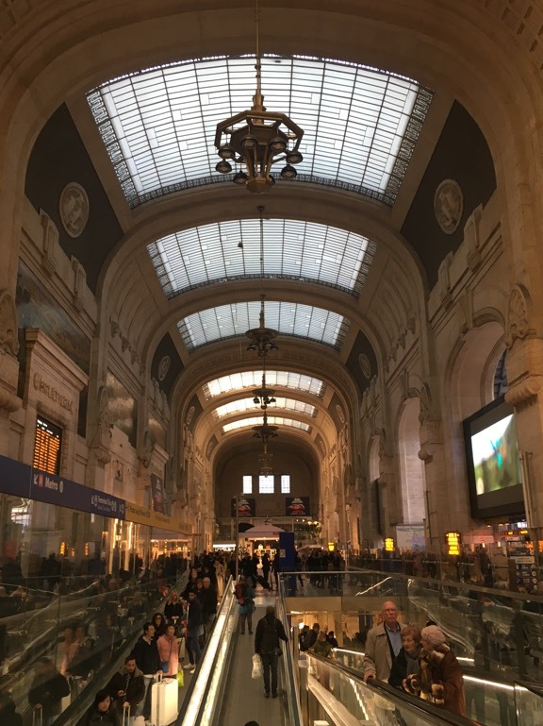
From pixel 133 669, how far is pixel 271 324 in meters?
27.6

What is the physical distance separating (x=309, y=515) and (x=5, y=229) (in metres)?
53.6

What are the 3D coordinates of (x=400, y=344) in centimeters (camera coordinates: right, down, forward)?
(468, -69, 2327)

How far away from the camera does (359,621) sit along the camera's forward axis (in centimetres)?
1363

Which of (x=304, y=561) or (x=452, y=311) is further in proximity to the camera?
(x=304, y=561)

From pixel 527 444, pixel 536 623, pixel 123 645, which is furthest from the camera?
pixel 527 444

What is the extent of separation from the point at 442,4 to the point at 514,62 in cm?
184

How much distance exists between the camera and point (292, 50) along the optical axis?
47.4 feet

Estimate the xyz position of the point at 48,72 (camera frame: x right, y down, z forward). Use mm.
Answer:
(-4396, -5725, 12610)

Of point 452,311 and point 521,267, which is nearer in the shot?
point 521,267

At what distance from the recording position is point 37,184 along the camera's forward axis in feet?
46.6

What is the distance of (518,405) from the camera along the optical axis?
11.8m

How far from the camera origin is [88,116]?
50.9 ft

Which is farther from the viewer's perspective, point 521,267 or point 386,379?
point 386,379

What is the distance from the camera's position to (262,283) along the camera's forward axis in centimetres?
2784

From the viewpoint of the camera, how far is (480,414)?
15987 mm

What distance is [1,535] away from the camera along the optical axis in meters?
4.60

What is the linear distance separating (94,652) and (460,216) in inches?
527

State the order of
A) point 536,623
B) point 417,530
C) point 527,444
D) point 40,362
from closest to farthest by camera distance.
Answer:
point 536,623, point 527,444, point 40,362, point 417,530

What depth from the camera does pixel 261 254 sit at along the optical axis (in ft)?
87.1

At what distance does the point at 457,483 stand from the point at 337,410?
70.7 feet

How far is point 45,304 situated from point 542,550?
11.4 metres

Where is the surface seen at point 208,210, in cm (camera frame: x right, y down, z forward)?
(-205, -501, 2097)
